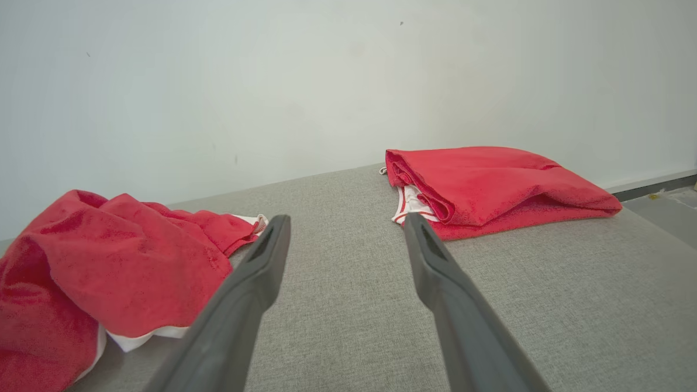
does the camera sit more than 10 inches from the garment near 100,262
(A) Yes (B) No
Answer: (B)
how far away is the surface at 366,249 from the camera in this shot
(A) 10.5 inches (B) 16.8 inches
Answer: (A)
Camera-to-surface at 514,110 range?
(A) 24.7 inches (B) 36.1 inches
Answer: (A)
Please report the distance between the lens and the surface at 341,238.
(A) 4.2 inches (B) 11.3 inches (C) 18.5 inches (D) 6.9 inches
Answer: (B)
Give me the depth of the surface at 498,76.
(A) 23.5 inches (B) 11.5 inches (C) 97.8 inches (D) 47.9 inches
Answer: (A)
